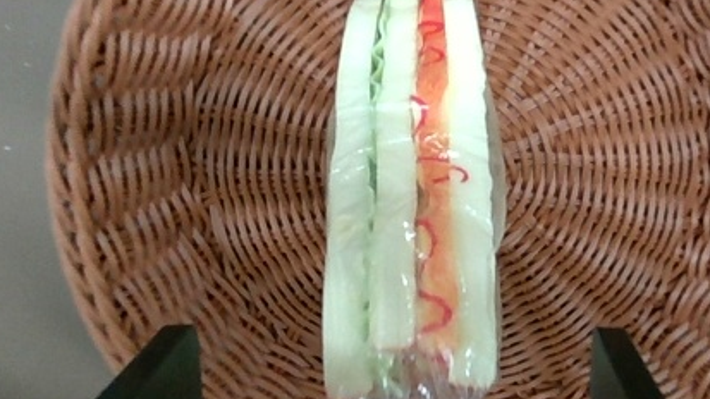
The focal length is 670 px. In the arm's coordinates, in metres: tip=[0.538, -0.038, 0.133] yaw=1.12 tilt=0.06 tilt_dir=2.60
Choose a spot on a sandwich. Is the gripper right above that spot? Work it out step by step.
Sandwich: at (413, 220)
Going straight down, the gripper lands at: (403, 317)
Offset right in the picture ≈ 0.002 m
Offset up in the picture ≈ 0.023 m
Picture right, in the arm's axes = (cos(yaw), sin(yaw)) = (cos(1.12), sin(1.12)) = (0.436, 0.900)
Picture up, in the arm's axes = (-sin(yaw), cos(yaw)) = (-0.900, 0.436)
Move = offset right * picture right + offset up * picture up = 0.002 * (0.436, 0.900) + 0.023 * (-0.900, 0.436) = (-0.020, 0.012) m
Target = tip + move = (0.538, -0.038) + (-0.020, 0.012) = (0.518, -0.026) m
Length of the move = sqrt((-0.020)^2 + 0.012^2) = 0.023 m
Lined up (within 0.02 m)? 0.023 >= 0.02, so no
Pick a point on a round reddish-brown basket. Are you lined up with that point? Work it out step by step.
Round reddish-brown basket: at (669, 135)
Going straight down, the gripper lands at: (403, 317)
Offset right in the picture ≈ 0.106 m
Offset up in the picture ≈ 0.034 m
Picture right, in the arm's axes = (cos(yaw), sin(yaw)) = (cos(1.12), sin(1.12)) = (0.436, 0.900)
Picture up, in the arm's axes = (-sin(yaw), cos(yaw)) = (-0.900, 0.436)
Move = offset right * picture right + offset up * picture up = 0.106 * (0.436, 0.900) + 0.034 * (-0.900, 0.436) = (0.016, 0.110) m
Target = tip + move = (0.538, -0.038) + (0.016, 0.110) = (0.554, 0.072) m
Length of the move = sqrt(0.016^2 + 0.110^2) = 0.111 m
Lined up (within 0.02 m)? 0.111 >= 0.02, so no
